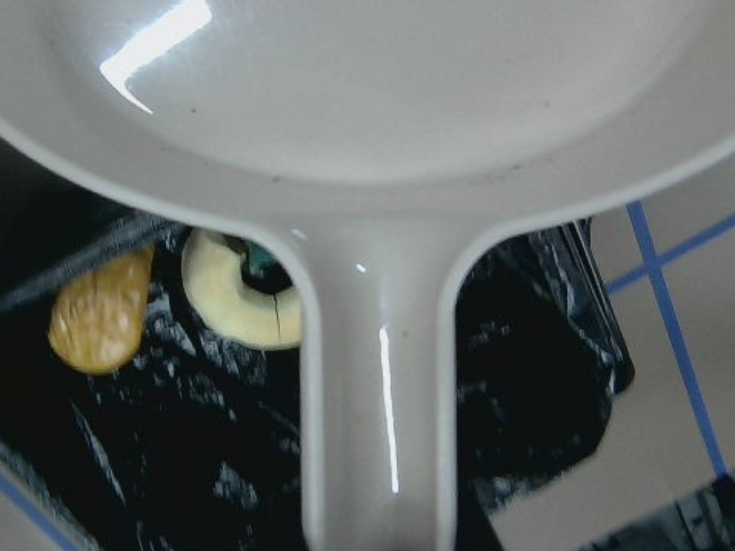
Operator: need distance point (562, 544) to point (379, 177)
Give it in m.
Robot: About 0.516 m.
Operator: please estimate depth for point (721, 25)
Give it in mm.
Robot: About 193 mm.
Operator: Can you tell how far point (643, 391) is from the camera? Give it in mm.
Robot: About 567 mm.
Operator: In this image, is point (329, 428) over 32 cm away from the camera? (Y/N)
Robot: N.
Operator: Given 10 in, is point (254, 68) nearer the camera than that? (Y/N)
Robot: Y.
